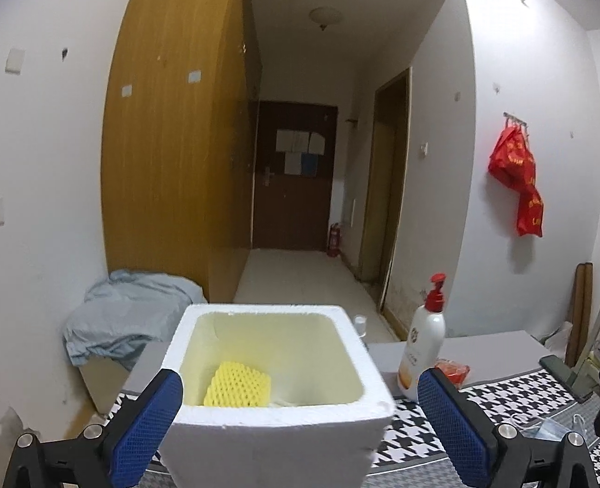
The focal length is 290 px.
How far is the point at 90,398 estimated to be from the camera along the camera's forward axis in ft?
3.125

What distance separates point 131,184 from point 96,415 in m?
1.167

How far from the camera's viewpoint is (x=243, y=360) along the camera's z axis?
31.2cm

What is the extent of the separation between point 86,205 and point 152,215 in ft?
1.145

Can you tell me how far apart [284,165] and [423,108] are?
2.292m

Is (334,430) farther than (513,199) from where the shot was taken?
No

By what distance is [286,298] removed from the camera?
96.97 inches

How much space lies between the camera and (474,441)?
5.7 cm

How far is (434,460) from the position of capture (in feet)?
0.833

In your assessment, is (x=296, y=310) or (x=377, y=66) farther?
(x=377, y=66)

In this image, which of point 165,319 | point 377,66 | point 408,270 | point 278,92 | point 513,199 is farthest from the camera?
point 278,92

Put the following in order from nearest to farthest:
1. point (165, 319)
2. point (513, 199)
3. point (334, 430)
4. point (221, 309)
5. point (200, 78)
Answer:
point (334, 430) < point (221, 309) < point (165, 319) < point (200, 78) < point (513, 199)

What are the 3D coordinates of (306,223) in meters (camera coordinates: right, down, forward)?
(0.086, -0.282, 3.932)

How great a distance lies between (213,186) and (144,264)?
0.540 meters

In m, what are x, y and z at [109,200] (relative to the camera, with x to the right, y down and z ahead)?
(-0.964, -0.258, 1.218)

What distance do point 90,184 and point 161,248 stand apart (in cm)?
51.0

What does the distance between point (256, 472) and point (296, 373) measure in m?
0.163

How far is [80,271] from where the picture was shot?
1.039 metres

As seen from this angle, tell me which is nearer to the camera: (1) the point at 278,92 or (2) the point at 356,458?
(2) the point at 356,458

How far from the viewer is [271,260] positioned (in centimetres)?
351.2

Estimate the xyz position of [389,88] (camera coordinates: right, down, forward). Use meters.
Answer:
(0.801, -1.451, 2.251)

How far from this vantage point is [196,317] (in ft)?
0.911

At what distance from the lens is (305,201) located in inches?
151.88
